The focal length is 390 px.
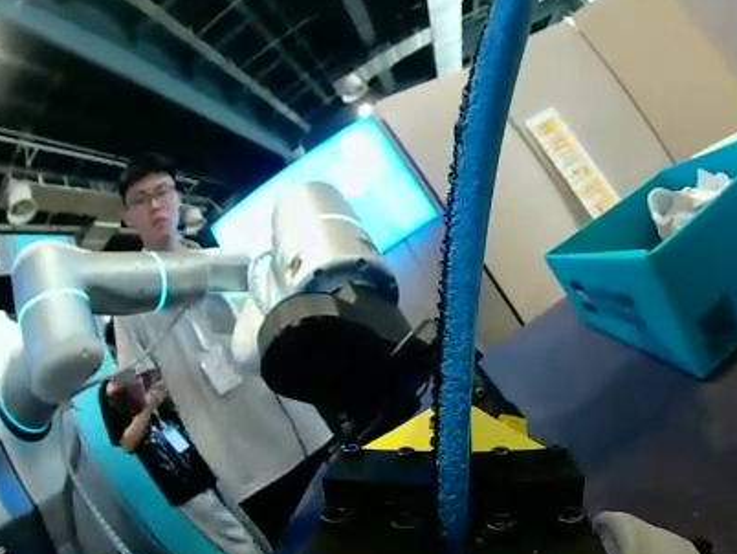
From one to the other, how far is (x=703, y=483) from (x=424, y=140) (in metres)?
1.967

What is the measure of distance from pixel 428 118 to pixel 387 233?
0.689m

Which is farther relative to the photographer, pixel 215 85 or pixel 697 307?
pixel 215 85

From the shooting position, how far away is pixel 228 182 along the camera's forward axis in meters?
5.944

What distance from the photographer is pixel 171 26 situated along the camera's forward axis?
3.433 meters

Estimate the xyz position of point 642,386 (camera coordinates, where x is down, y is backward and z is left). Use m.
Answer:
(0.120, -0.319, -0.281)

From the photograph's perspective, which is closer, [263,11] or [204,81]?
[263,11]

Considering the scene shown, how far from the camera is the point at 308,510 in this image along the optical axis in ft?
2.012

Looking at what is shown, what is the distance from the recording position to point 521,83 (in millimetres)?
1964

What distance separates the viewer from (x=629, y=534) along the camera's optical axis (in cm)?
9.0

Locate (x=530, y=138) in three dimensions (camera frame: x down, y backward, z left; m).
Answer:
(-0.801, -1.964, -0.900)

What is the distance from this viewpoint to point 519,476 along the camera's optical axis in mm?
69

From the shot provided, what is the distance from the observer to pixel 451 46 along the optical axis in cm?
496.6

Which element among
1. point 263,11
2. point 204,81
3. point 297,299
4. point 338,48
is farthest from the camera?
point 338,48

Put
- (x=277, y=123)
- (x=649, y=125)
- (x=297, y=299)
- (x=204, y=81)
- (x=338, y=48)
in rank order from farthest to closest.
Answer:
(x=277, y=123)
(x=338, y=48)
(x=204, y=81)
(x=649, y=125)
(x=297, y=299)

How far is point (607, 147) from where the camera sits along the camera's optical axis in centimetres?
187.3

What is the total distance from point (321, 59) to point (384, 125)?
420.8 cm

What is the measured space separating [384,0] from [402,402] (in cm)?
571.2

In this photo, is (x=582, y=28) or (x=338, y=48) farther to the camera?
(x=338, y=48)

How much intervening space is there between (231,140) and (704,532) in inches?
249.81

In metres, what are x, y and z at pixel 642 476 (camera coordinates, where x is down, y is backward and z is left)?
(0.163, -0.217, -0.204)

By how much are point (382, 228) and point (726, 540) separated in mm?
1785

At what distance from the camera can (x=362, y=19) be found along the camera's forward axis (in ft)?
15.210
